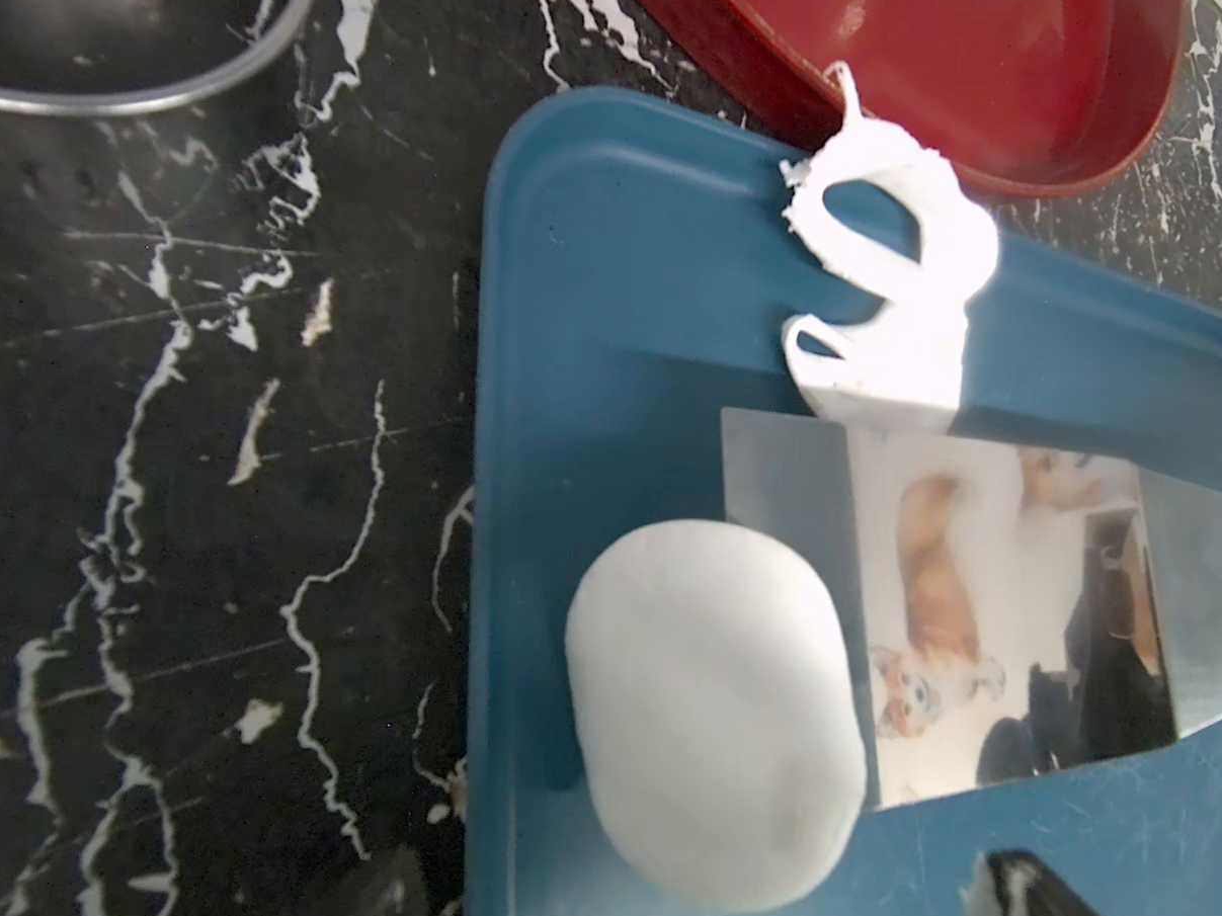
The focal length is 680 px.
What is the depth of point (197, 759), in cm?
11.0
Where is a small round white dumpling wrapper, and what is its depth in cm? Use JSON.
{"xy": [704, 634], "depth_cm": 11.2}
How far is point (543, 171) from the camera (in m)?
0.15
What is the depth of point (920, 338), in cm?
19.2
